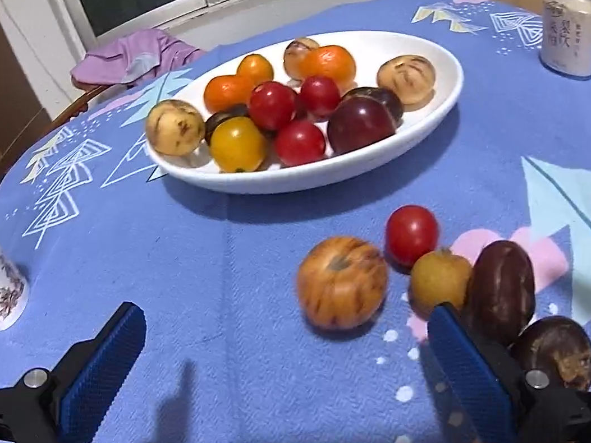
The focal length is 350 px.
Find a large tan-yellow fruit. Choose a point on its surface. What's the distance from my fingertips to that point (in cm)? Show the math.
Where the fingertips would meet: pixel (284, 300), depth ≈ 13.1 cm
Large tan-yellow fruit: pixel (341, 280), depth ≈ 13.0 cm
Ahead = object depth - fingertip depth = 13.0 - 13.1 = -0.1 cm
Right of the fingertips ≈ 2.2 cm
Down from the fingertips ≈ -0.8 cm
Distance = √(ahead² + right² + down²) = √((-0.1)² + 2.2² + (-0.8)²) = 2.3 cm
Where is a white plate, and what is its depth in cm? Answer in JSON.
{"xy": [372, 49], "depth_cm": 31.4}
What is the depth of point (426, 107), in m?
0.228
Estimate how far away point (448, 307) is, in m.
0.099
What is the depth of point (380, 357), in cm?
12.9
